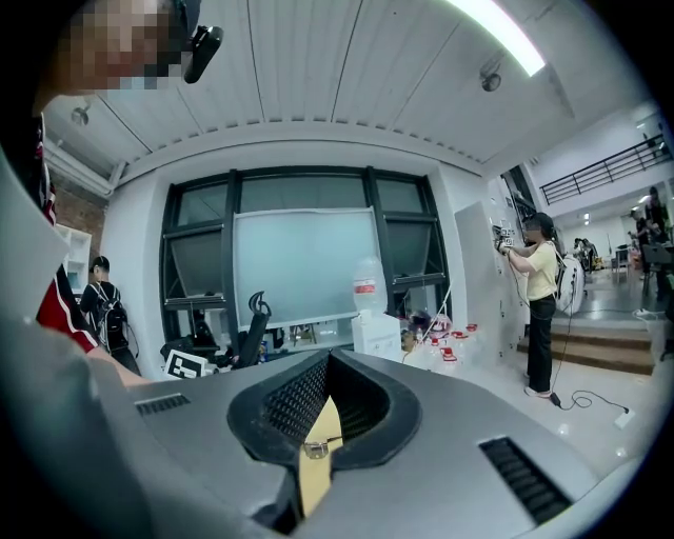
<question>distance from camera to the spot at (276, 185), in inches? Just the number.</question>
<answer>67.3</answer>
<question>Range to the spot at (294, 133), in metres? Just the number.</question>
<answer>1.322</answer>
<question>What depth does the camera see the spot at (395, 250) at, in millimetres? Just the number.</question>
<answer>1930</answer>
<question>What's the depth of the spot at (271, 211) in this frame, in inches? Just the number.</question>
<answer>62.7</answer>
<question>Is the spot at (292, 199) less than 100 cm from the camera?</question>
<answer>No.</answer>
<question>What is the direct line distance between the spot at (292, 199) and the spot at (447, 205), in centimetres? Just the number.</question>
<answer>192.2</answer>
